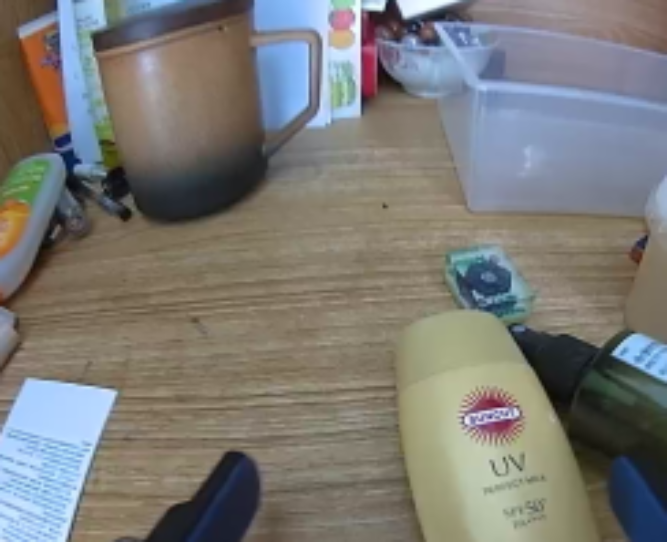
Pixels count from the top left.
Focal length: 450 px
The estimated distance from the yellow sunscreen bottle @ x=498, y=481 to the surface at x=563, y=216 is 7.0 in.
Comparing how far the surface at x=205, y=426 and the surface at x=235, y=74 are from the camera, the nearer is the surface at x=205, y=426.
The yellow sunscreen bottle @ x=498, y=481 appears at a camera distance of 3.5 in.
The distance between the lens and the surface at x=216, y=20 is 7.2 in.
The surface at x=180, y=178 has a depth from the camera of 8.9 in.
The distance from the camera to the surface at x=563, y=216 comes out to 8.8 in.
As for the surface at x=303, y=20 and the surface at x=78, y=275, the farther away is the surface at x=303, y=20.
